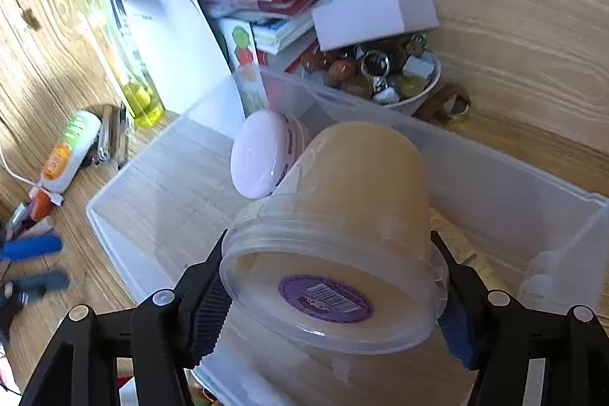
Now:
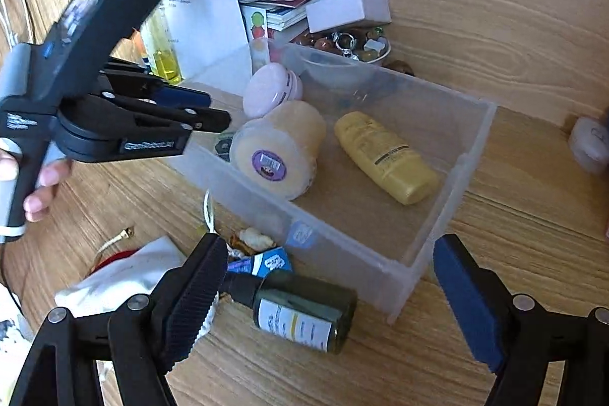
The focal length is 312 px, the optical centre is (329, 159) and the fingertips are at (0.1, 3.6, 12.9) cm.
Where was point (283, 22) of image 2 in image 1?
[278, 41]
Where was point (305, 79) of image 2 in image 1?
[316, 123]
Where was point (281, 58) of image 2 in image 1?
[280, 94]
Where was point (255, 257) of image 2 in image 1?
out of view
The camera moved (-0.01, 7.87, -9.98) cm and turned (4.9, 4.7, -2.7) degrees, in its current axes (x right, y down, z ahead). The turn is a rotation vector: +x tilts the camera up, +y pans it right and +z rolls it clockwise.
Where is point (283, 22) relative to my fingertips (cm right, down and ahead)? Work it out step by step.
Match in image 1: (278, 41)
Lens distortion: too large to triangulate
Depth by eye ≈ 30.8 cm
Right of the camera ≈ -4.9 cm
Down from the camera ≈ -14.6 cm
From the fingertips = (right, down, depth) - fingertips = (-4.9, -14.6, 30.8) - (0.1, 3.6, 12.9) = (-5.0, -18.2, 17.9) cm
Between the fingers? no
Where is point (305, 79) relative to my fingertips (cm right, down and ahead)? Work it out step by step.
Match in image 1: (316, 123)
Lens distortion: small
Without the rotation = (316, 123) rotated by (-4.9, -4.7, 2.7) degrees = (291, 149)
Disparity in y = 149 - 79 = 70 px
Pixels from centre = 149 - 159 = -10 px
Depth = (focal length * move down - pixels from centre * move ahead) / disparity = (312 * 7.87 - (-10) * (-9.98)) / 70 = (2455.44 - 99.8) / 70 = 2355.64 / 70 = 33.7 cm
Right of the camera ≈ -2.7 cm
Down from the camera ≈ -8.8 cm
From the fingertips = (right, down, depth) - fingertips = (-2.7, -8.8, 33.7) - (0.1, 3.6, 12.9) = (-2.8, -12.4, 20.8) cm
Between the fingers? no
